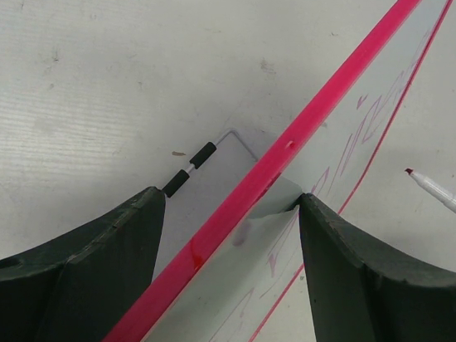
<question>How far would the fingers have to move in a straight line to touch the marker in m? Answer in a sentence.</question>
<answer>From the end effector fingertips to the marker it is 0.158 meters.</answer>
<question>I want to know the distance between the gripper fingertips and the whiteboard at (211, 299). [m] Answer in a sentence.</question>
<answer>The whiteboard lies roughly 0.041 meters from the fingertips.</answer>
